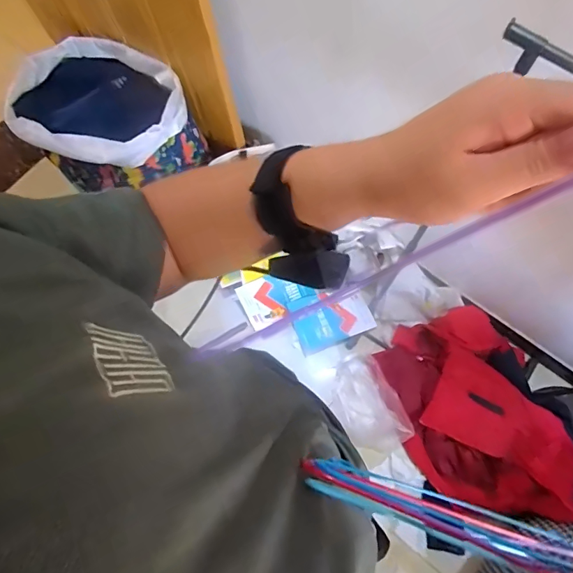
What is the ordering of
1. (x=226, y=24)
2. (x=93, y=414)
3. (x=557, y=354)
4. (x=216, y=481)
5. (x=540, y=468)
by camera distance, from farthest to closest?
(x=226, y=24) → (x=557, y=354) → (x=540, y=468) → (x=216, y=481) → (x=93, y=414)

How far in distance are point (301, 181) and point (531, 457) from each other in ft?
4.146

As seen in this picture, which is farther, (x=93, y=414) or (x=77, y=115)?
(x=77, y=115)

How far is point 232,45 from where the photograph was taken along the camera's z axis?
1.514 metres

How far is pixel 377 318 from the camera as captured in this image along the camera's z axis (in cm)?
154.3

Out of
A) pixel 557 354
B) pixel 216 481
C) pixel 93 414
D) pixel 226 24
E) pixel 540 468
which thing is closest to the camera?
pixel 93 414

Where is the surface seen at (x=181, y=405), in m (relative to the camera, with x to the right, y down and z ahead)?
(-0.061, 0.070, 0.262)

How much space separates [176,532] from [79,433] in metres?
0.065

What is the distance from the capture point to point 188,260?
0.419m

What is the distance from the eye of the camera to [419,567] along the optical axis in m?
1.353

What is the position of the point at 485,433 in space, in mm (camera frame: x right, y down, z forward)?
(608, 447, 1305)

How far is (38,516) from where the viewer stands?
0.562 ft

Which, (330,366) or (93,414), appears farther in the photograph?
(330,366)

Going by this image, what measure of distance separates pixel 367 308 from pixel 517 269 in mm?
498

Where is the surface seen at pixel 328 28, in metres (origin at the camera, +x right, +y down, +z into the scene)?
(0.139, -0.828, 1.436)

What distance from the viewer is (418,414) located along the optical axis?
1411 millimetres

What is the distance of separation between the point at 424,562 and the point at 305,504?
1.310m

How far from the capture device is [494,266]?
136.2cm

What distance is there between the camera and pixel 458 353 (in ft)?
4.710

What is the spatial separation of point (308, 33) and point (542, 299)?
1132 mm

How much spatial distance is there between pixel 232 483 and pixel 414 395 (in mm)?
1296

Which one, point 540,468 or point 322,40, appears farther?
point 322,40

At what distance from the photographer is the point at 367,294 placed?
155.0 centimetres
